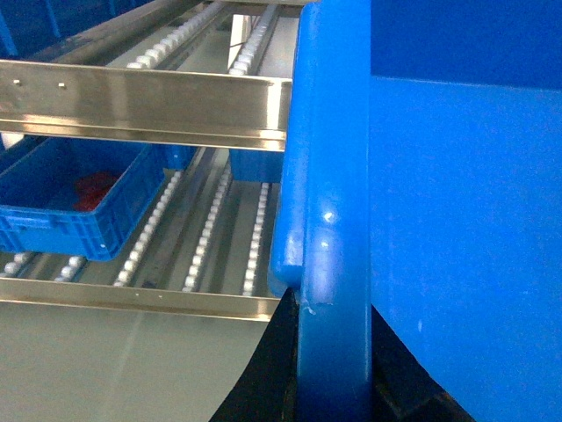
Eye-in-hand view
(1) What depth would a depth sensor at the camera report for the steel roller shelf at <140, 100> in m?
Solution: approximately 0.482 m
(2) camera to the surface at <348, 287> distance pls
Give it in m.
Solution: approximately 0.073 m
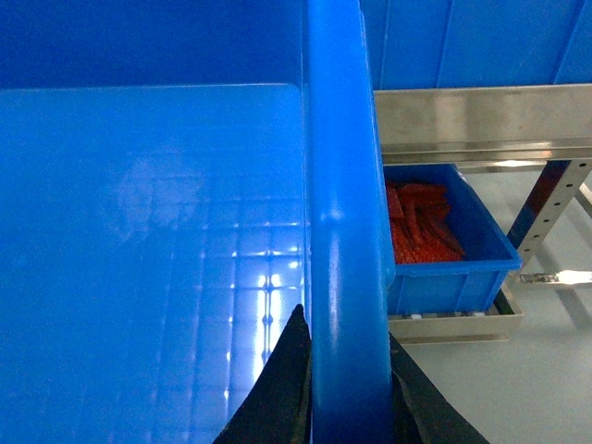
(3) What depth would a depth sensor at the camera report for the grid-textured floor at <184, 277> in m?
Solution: approximately 0.239 m
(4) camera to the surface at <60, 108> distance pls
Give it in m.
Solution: approximately 0.290 m
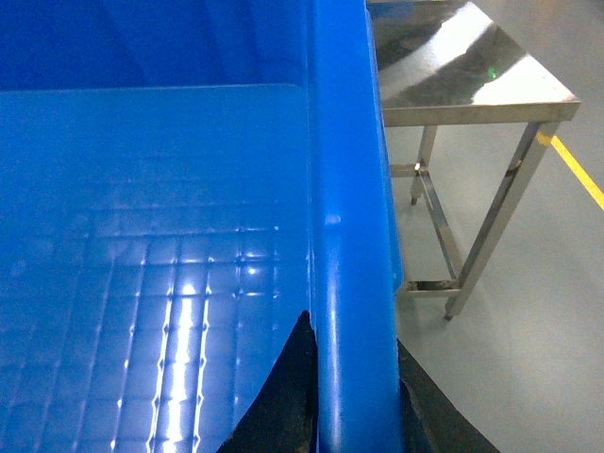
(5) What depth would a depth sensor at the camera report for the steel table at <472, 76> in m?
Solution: approximately 0.746 m
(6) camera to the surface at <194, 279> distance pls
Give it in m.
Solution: approximately 0.239 m
